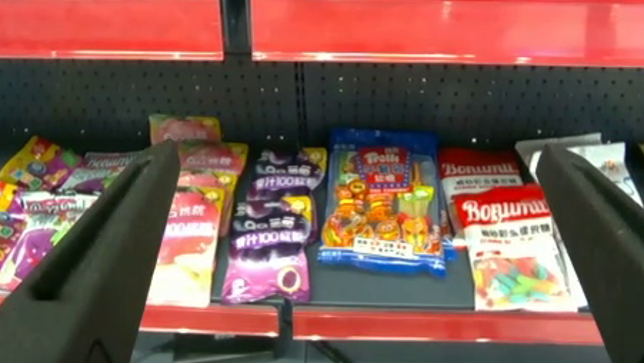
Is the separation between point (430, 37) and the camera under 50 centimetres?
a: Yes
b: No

a

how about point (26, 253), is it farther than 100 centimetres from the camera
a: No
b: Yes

a

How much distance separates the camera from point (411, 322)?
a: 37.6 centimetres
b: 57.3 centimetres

b

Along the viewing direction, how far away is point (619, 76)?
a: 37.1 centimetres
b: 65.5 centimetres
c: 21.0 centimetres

b

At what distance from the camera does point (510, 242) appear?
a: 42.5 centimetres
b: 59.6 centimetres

b

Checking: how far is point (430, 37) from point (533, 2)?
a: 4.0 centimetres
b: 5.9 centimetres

b

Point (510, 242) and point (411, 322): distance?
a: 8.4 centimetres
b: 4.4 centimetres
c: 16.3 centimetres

c

